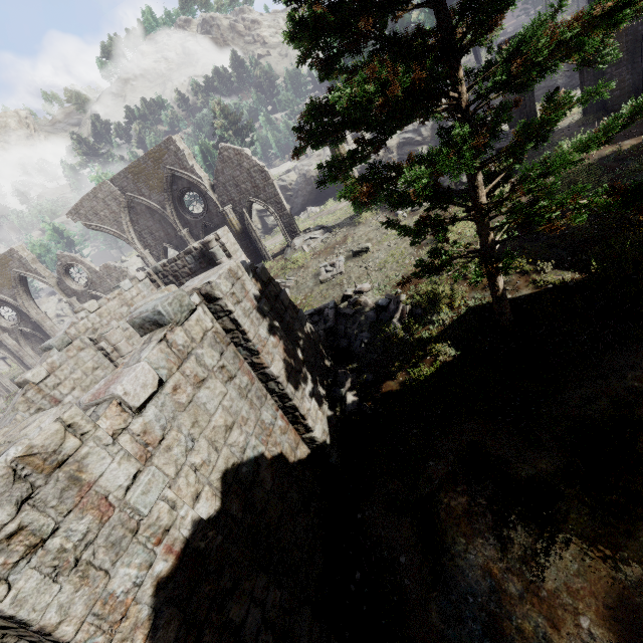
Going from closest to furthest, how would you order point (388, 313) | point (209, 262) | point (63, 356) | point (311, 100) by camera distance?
point (311, 100) < point (388, 313) < point (63, 356) < point (209, 262)

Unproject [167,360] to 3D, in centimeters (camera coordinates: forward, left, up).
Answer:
(461, 221, -55)

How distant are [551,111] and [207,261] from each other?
1489 cm

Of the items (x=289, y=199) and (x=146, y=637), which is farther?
(x=289, y=199)

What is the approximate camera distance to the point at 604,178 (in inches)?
446

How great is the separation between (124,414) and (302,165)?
3564 centimetres

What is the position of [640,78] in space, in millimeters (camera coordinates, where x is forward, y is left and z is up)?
(13258, -13154, 10006)

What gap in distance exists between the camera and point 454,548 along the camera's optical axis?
19.8 feet

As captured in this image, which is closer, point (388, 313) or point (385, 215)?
point (388, 313)

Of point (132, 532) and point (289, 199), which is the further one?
point (289, 199)

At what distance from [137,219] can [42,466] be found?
82.1 feet

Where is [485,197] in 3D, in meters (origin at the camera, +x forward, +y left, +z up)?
(8.11, -4.14, 3.13)

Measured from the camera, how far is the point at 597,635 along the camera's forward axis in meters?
4.51

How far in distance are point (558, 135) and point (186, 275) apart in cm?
1930

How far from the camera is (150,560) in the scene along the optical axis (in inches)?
123

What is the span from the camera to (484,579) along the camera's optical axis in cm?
552

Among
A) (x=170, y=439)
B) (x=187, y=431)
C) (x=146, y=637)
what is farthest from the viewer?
(x=187, y=431)

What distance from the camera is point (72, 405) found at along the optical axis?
2.94 metres

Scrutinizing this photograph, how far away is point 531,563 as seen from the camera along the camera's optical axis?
5.37 m

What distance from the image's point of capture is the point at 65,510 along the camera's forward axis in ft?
8.66

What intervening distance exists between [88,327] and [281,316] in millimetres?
9971

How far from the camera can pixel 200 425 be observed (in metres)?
4.78

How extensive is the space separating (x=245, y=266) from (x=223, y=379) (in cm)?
305
